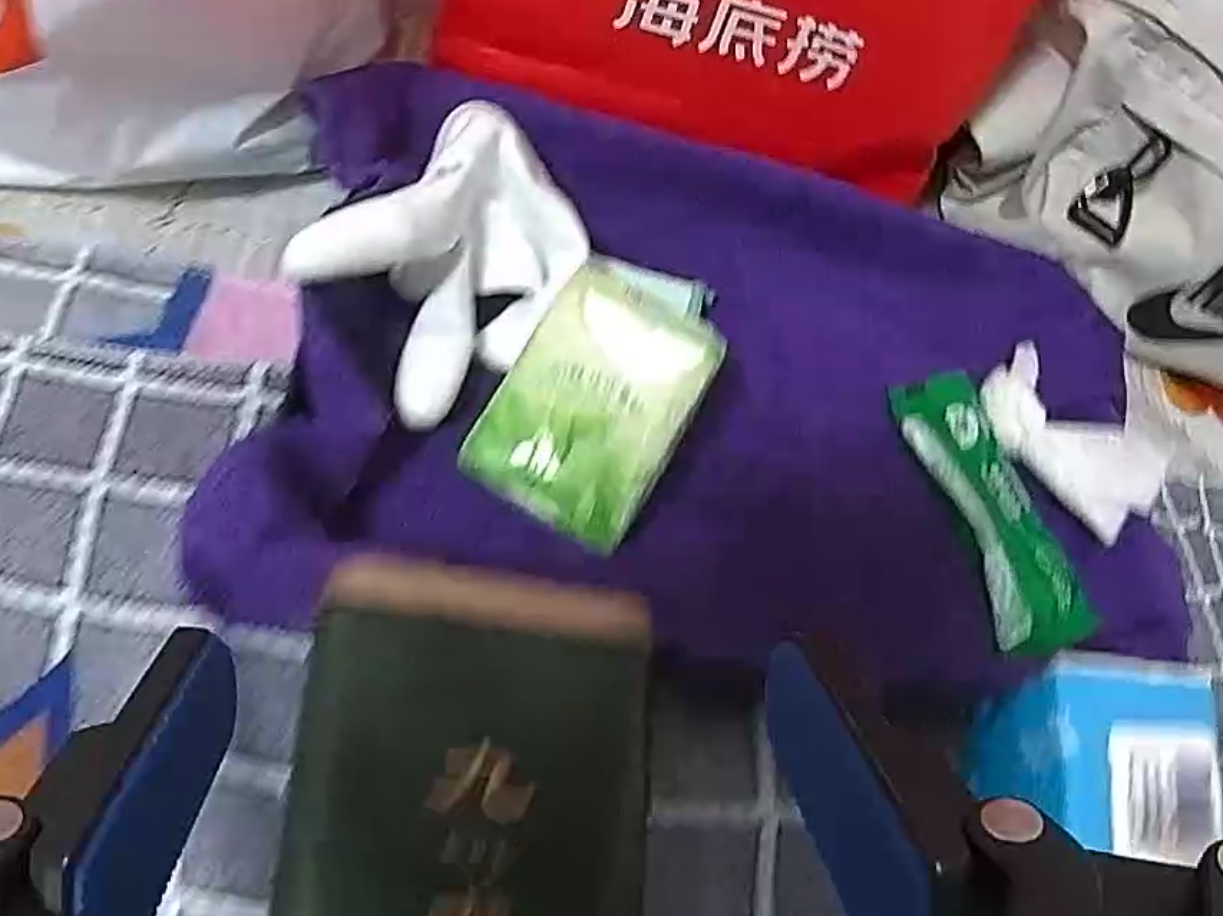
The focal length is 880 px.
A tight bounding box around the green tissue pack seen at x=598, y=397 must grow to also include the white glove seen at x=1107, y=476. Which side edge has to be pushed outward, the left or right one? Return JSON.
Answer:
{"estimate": "right"}
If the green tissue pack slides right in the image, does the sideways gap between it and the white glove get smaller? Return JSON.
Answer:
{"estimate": "yes"}
